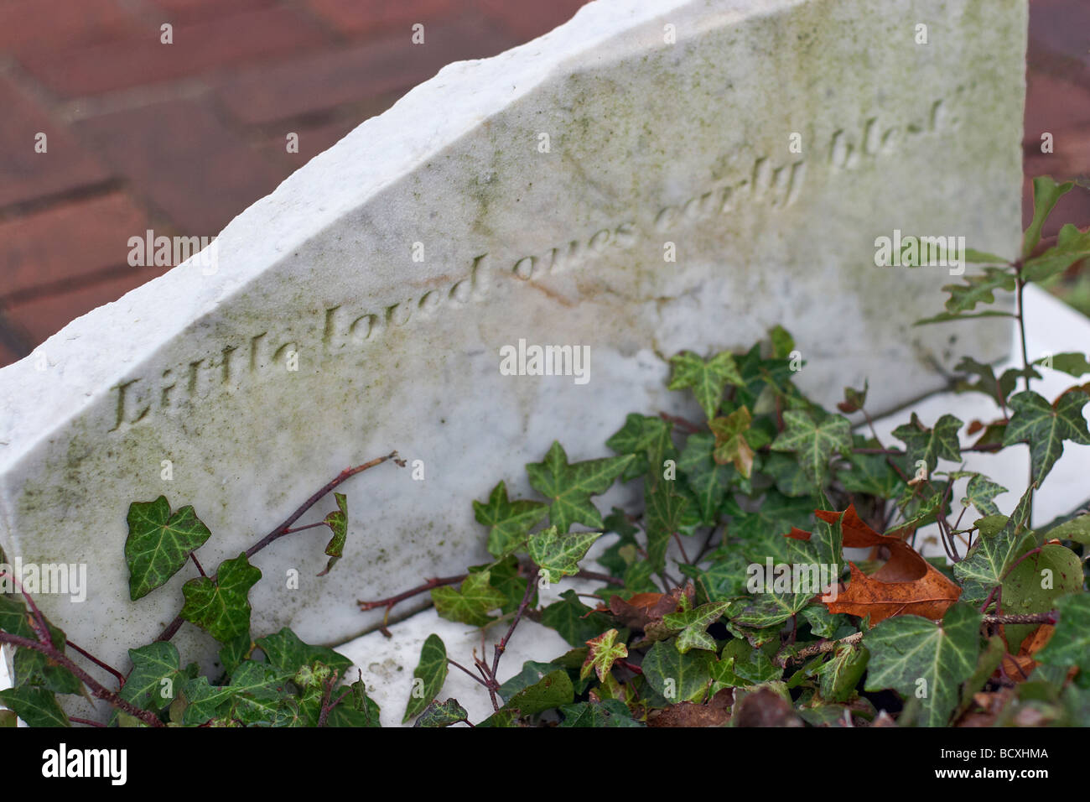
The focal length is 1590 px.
Give your best guess for how wide the ivy leaf at (926, 658) is. In m, please. No need to be exact.
It's about 0.05 metres across.
Compare the depth of the ivy leaf at (926, 658) and the variegated ivy leaf at (574, 486); which is closer to the camera?
The ivy leaf is closest.
The variegated ivy leaf at (574, 486) — how wide is it in reality? In m, please. No need to be exact.
Approximately 0.05 metres.
Find the distance between the dead leaf at (887, 580) and the camera. In m, please. No need to be exact.
It's 0.73 metres away.
